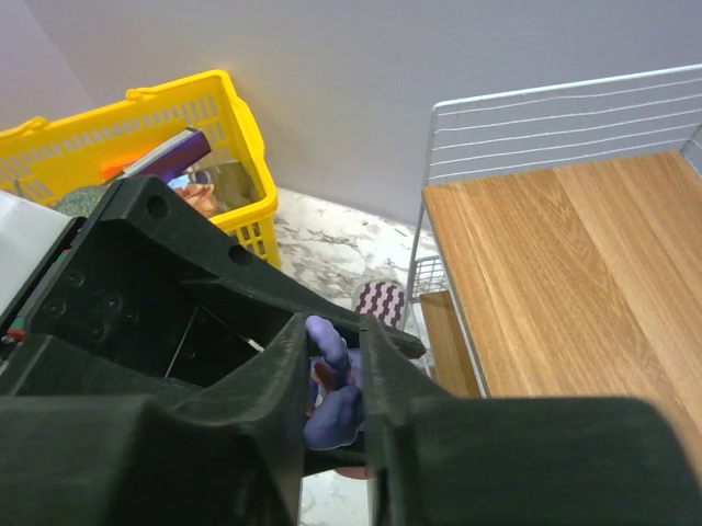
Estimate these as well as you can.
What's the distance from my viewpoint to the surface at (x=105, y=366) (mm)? about 122 millimeters
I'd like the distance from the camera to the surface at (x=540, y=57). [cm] about 47.9 centimeters
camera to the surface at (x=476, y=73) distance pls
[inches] about 20.7 inches
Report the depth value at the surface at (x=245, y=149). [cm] about 66.1 centimeters
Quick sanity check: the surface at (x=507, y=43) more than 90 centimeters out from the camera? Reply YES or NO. NO
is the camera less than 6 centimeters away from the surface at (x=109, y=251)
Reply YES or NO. NO
